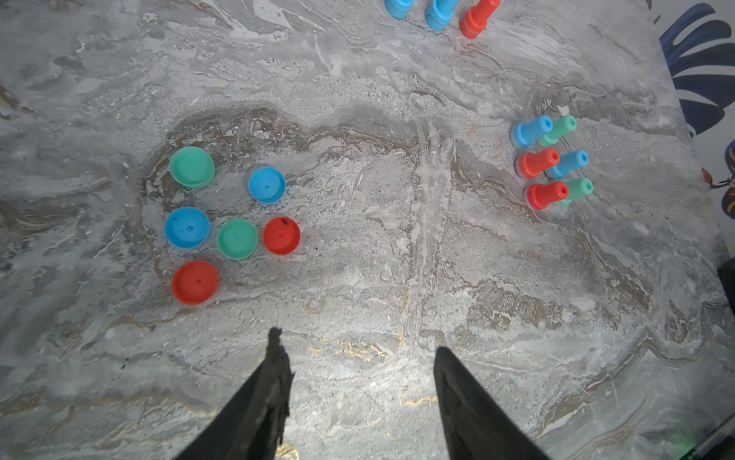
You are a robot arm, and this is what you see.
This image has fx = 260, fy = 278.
If you read the image row by row starting at the top edge, which of the green cap at (190, 165) or the red round cap at (195, 283) comes up first?
Answer: the green cap
Suppose the planner flips the frame vertically. Which side, left or right, holds the green cap at (190, 165)?
Answer: left
In a list sorted by increasing x-coordinate, would an object exactly at the image centre come after or before the red round cap at (195, 283)?
Answer: after
Seen from the wrist camera, if a straight sideways move brings the gripper against the red round cap at (195, 283), which side of the red round cap at (195, 283), left or right, gets touched?
Answer: right
